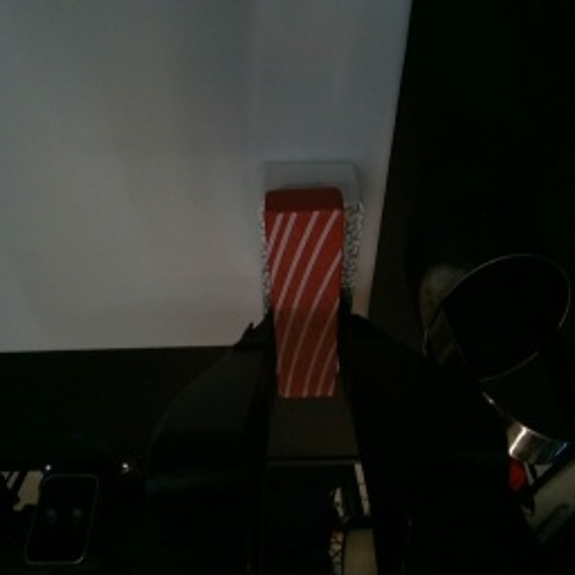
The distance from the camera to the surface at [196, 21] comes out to 106 mm.
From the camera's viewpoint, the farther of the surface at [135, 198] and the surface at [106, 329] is the surface at [106, 329].
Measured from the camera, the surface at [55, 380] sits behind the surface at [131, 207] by 57 mm.
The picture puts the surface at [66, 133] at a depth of 122 mm.
